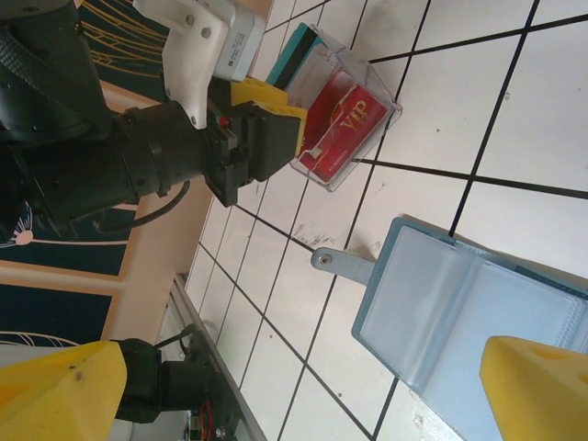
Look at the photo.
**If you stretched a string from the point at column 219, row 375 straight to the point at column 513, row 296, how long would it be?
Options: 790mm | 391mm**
391mm

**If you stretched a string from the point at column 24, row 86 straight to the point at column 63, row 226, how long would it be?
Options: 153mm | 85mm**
85mm

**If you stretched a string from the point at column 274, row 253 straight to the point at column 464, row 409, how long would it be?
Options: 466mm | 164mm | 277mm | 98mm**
277mm

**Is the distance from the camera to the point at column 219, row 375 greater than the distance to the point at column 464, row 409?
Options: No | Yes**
Yes

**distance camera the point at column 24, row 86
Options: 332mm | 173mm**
173mm

